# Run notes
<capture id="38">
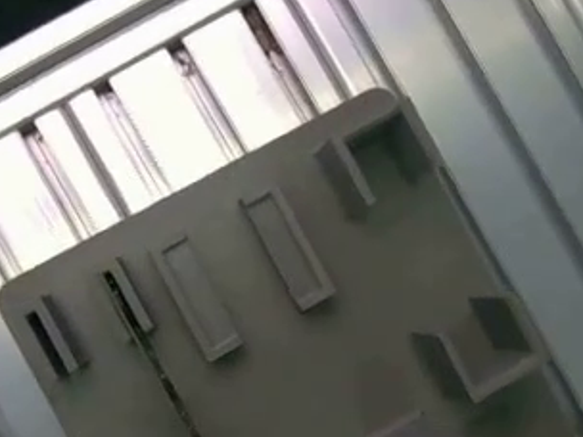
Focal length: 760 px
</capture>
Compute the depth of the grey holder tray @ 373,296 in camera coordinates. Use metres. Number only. 0.352
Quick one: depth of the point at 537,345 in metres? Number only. 0.324
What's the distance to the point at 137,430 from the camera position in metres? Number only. 0.332
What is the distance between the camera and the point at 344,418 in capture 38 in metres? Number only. 0.345
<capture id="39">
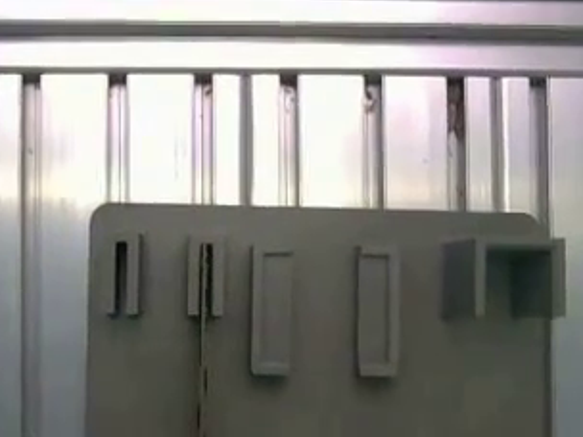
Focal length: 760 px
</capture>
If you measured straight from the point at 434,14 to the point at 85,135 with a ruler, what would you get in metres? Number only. 0.173
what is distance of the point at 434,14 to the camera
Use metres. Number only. 0.371
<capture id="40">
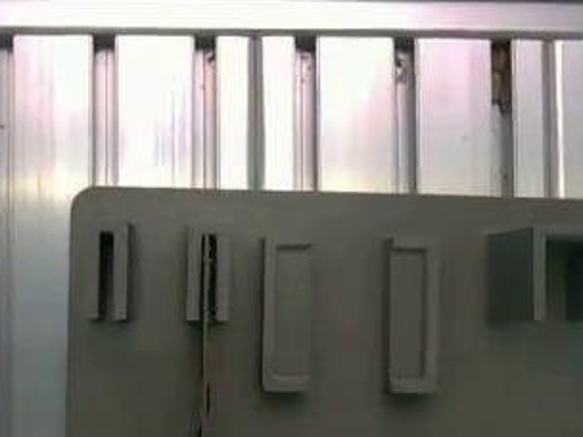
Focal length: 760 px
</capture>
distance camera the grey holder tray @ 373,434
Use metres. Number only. 0.287
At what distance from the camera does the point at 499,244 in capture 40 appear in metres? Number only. 0.292
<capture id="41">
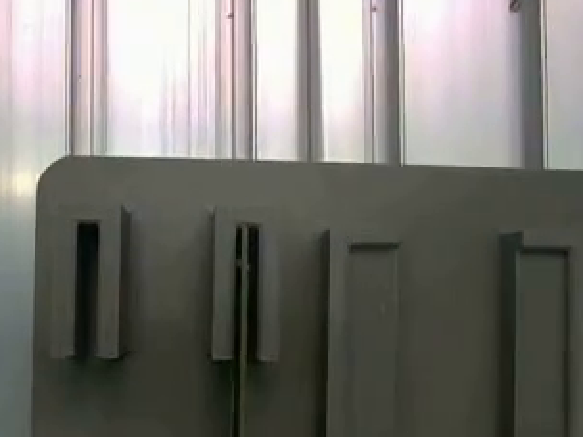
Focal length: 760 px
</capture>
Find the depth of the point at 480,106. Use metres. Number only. 0.214
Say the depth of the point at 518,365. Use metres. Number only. 0.192
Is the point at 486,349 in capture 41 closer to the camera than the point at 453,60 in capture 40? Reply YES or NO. YES.
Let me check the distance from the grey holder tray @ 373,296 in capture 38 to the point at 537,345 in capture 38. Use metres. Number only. 0.073
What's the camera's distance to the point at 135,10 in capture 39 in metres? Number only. 0.352
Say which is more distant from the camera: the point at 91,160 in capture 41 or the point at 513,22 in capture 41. point at 513,22 in capture 41
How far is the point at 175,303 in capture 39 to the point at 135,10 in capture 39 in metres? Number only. 0.137
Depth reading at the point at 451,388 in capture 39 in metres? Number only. 0.348
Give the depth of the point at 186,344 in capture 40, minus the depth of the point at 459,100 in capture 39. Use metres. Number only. -0.094
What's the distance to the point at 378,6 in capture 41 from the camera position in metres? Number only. 0.215
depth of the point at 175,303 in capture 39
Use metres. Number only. 0.334
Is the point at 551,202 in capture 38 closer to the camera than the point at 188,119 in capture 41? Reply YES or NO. NO.
